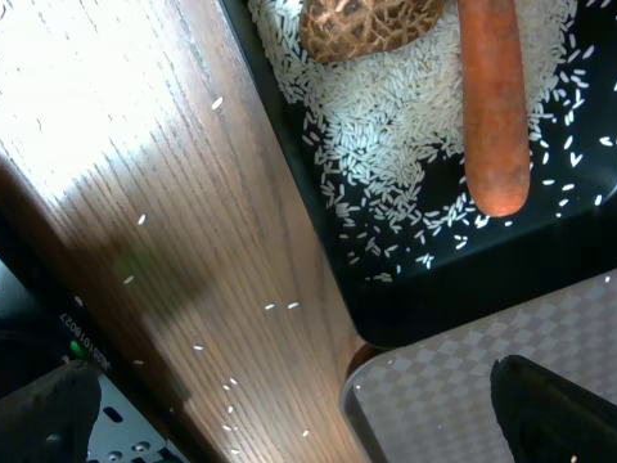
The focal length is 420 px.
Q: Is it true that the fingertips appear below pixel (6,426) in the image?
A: No
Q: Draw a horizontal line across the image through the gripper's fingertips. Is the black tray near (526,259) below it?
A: No
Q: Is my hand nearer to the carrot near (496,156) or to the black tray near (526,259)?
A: The carrot
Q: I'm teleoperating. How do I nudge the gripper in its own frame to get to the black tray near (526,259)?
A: Right: 13.5 cm, down: 4.9 cm, forward: 14.2 cm
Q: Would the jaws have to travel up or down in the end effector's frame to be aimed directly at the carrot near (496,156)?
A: Up
